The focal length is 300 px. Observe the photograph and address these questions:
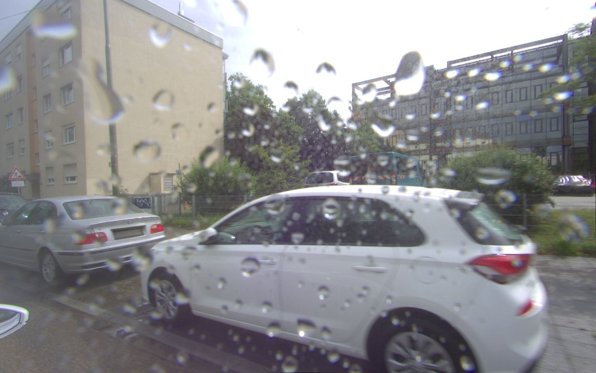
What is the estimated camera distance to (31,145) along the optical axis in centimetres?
2692

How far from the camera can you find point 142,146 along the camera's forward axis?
2389 centimetres

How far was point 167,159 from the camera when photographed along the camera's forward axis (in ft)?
84.2

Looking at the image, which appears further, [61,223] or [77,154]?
[77,154]

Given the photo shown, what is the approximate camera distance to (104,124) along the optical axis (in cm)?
2166

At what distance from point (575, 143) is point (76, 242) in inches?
1962

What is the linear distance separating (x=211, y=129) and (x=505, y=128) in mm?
34531

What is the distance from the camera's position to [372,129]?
10.4 metres

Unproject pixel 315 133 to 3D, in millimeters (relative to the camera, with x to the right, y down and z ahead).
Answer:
(2340, -7673, 41772)

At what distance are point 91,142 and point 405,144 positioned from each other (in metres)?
38.0

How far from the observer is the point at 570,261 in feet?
17.9

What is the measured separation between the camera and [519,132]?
36554 mm

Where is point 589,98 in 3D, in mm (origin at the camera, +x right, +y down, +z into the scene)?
(7487, -2320, 7831)

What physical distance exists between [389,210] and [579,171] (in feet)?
158

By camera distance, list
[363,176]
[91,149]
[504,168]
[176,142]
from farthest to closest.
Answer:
1. [176,142]
2. [91,149]
3. [363,176]
4. [504,168]

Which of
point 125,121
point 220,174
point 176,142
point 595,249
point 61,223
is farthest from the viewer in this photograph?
point 176,142

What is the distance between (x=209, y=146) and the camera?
29.4m

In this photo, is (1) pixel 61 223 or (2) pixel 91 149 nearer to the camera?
(1) pixel 61 223

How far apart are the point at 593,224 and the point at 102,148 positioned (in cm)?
2550

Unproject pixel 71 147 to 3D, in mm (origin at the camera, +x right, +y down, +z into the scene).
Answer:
(-16497, -3119, 22152)

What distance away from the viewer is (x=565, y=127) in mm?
34116

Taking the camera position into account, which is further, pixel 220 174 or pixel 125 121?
pixel 125 121

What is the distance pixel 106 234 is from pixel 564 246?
8.28 metres
